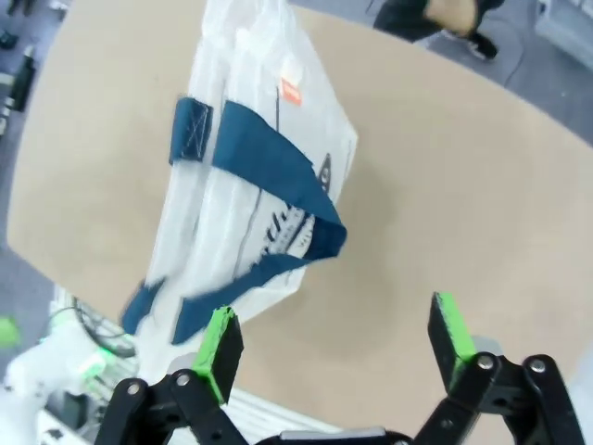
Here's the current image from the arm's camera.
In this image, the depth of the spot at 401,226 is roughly 0.450 m.
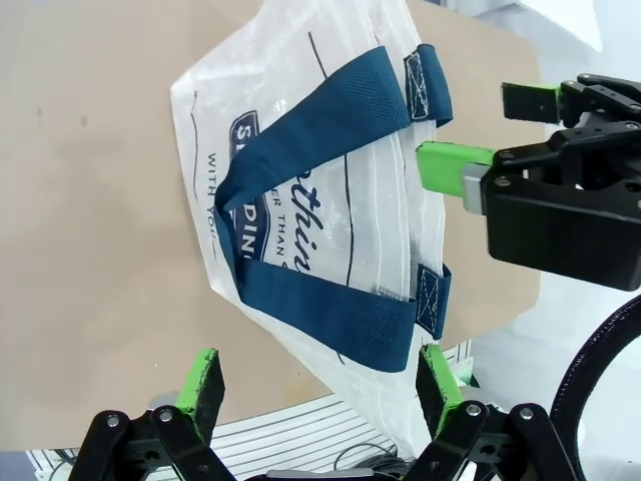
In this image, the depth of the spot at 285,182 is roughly 0.241 m.
